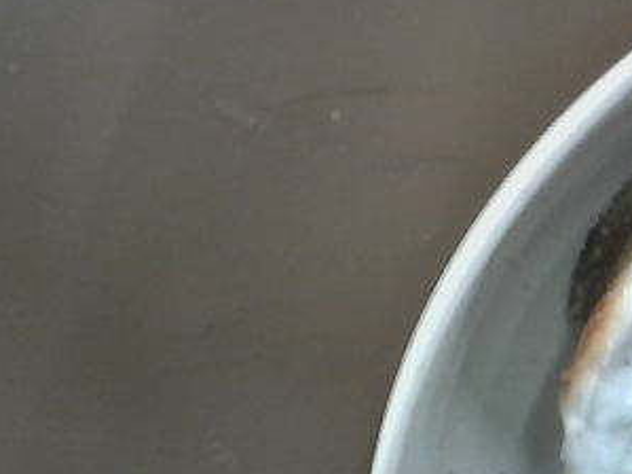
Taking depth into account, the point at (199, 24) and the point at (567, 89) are 6 cm apart.
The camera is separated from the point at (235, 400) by 18 cm.
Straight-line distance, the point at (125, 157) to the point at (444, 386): 7 cm.
